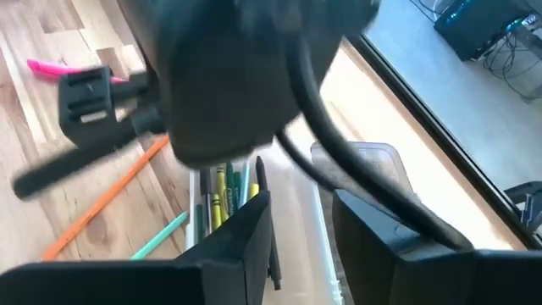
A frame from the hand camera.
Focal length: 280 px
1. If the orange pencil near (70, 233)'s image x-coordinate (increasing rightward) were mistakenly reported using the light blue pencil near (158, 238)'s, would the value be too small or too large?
too large
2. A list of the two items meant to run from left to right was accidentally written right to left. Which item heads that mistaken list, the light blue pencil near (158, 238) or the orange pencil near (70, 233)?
the light blue pencil
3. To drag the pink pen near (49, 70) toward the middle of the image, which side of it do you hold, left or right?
right
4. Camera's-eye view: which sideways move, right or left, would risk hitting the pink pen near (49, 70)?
left
